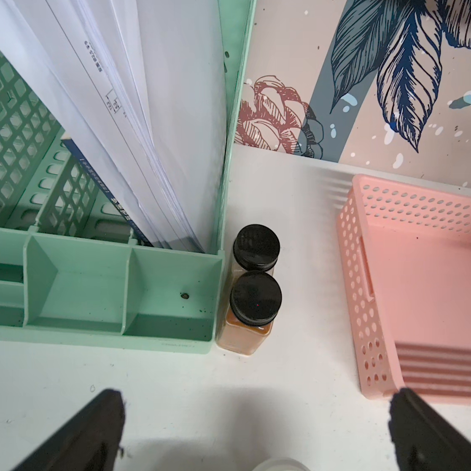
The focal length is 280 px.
left or right the basket at (454, 336):
right
